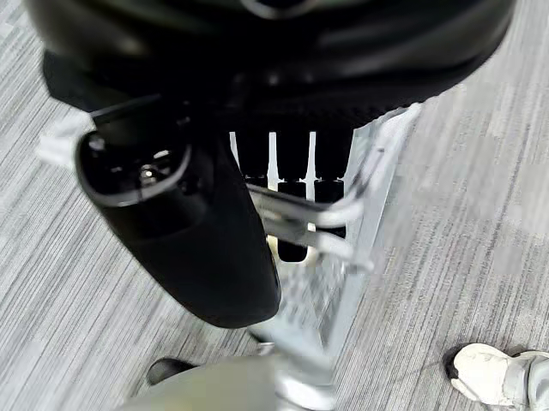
i need the depth for the point at <535, 146>
[A] 123.7 centimeters [B] 68.0 centimeters
Answer:
[B]
How much further away from here is the point at <29, 100> than the point at <147, 376>?
[A] 21.0 centimeters [B] 9.6 centimeters [C] 2.0 centimeters [D] 4.4 centimeters
Answer:
[B]
How far does the point at <17, 309> sit from the point at <99, 218>?
[A] 25.1 centimeters [B] 45.9 centimeters
Answer:
[A]
what depth is the point at <99, 218> at
[A] 31.5 centimeters [B] 59.3 centimeters
Answer:
[B]
Find the depth of the point at <97, 288>.
[A] 33.5 centimeters [B] 56.5 centimeters
Answer:
[B]
